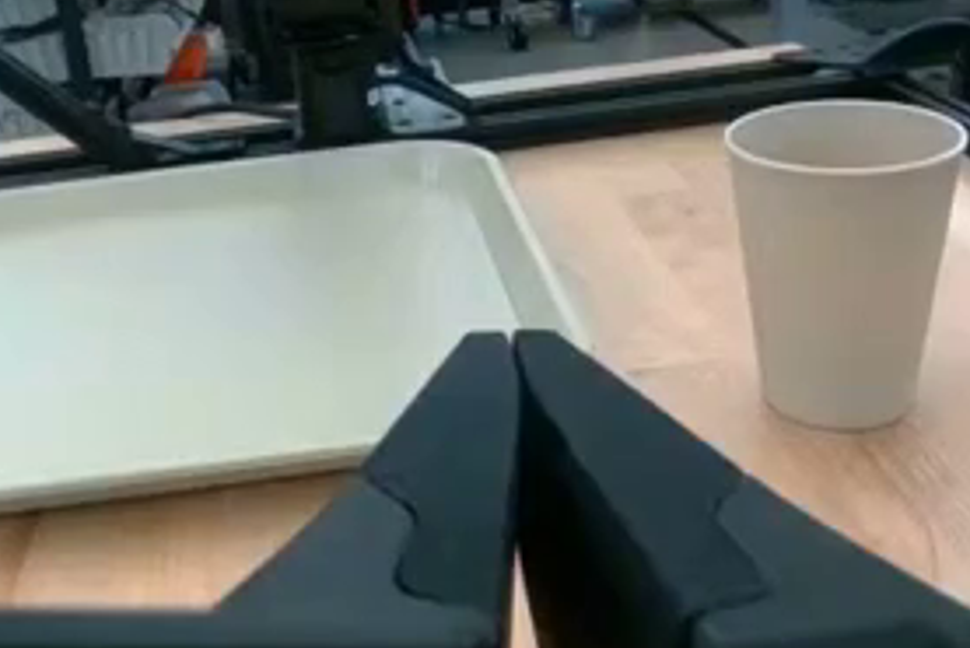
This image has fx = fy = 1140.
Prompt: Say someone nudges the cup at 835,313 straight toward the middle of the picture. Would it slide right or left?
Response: left

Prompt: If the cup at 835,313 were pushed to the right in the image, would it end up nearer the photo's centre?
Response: no

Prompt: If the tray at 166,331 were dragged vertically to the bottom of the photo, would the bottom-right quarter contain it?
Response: no

